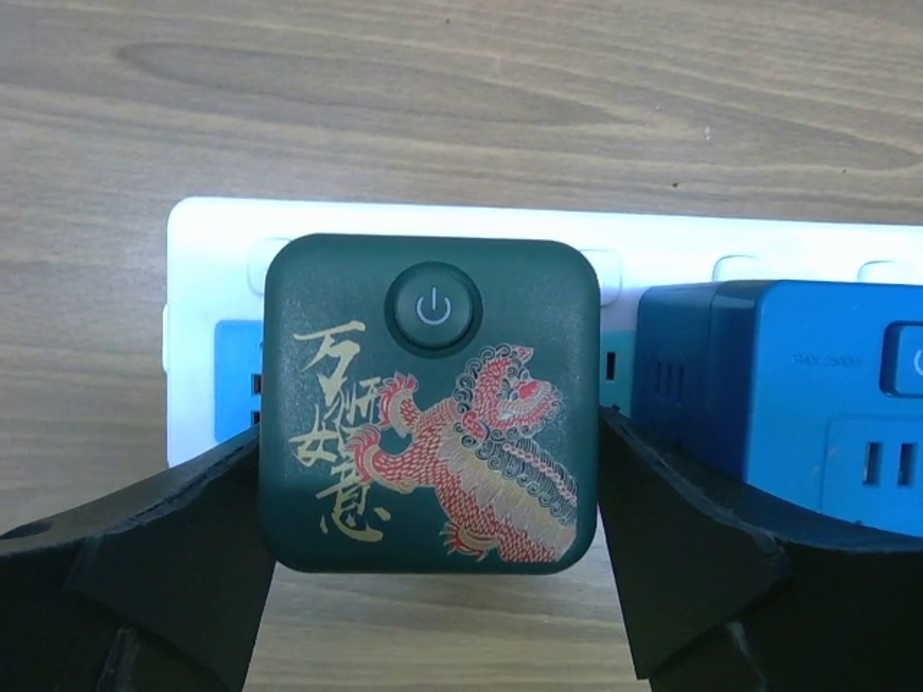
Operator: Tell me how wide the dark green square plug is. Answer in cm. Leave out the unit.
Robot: 5.6
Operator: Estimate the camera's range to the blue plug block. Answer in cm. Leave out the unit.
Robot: 9.7
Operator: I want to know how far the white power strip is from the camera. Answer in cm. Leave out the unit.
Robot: 16.9
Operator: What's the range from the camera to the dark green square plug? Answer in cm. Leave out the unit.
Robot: 9.3
